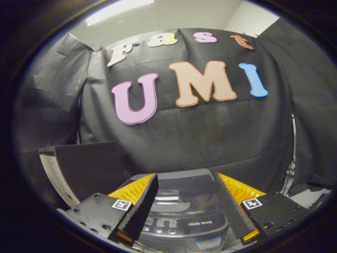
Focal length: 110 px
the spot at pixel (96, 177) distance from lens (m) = 0.32
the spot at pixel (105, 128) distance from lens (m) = 0.66
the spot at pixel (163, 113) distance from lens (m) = 0.58
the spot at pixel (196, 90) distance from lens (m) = 0.55
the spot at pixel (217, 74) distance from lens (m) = 0.54
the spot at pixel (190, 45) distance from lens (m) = 0.59
